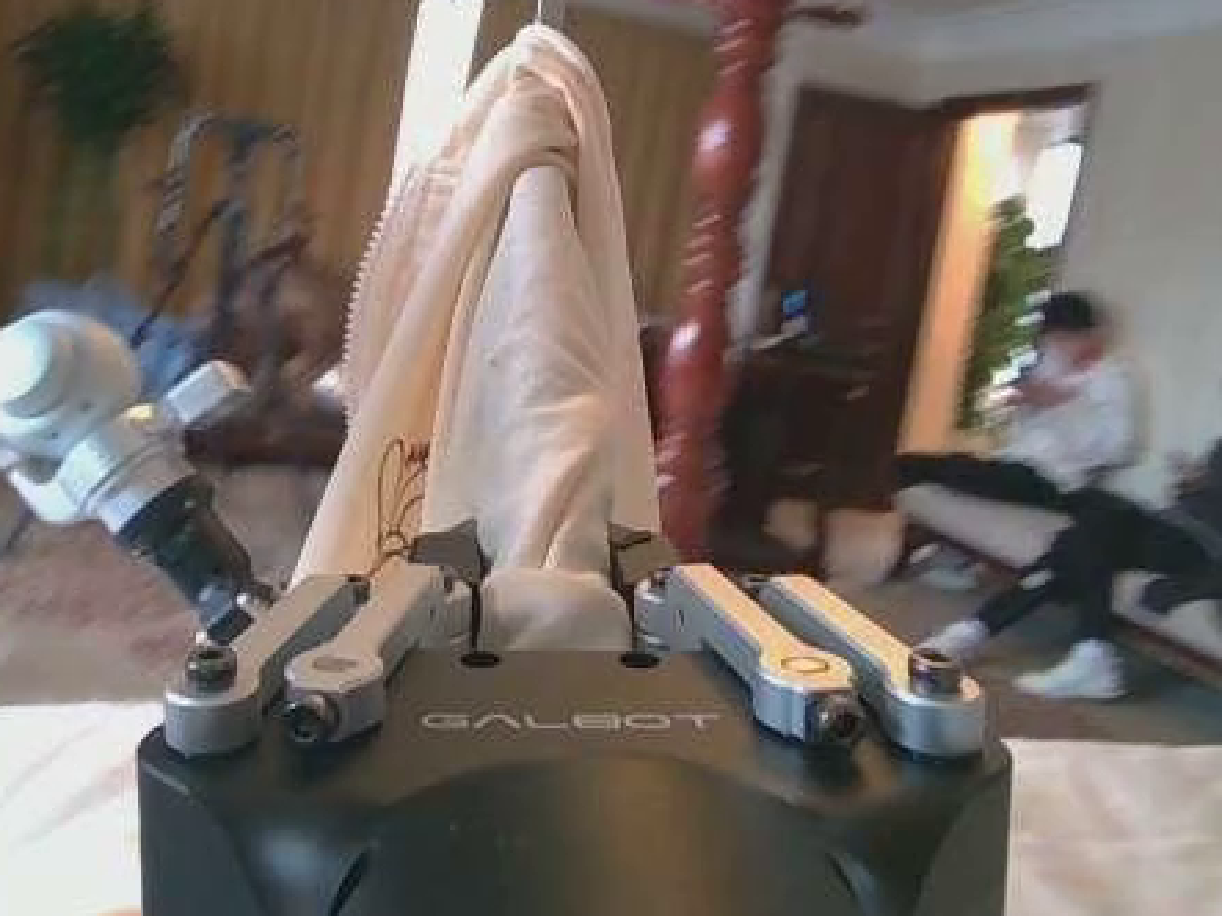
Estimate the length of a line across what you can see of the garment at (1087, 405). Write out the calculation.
Real size ≈ 52.5 cm
Opposite edges: (1052, 481), (1110, 356)
Size in pixels = √((1110 - 1052)² + (481 - 356)²) = 138 px
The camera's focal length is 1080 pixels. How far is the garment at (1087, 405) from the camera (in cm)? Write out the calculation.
Depth = focal length × real size / size in pixels = 1080 × 52.5 / 138 = 410.9 cm
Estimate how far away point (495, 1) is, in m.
5.369
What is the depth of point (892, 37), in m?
5.361
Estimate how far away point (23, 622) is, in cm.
244.3
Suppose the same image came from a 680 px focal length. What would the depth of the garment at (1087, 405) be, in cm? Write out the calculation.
Depth = focal length × real size / size in pixels = 680 × 52.5 / 138 = 258.7 cm
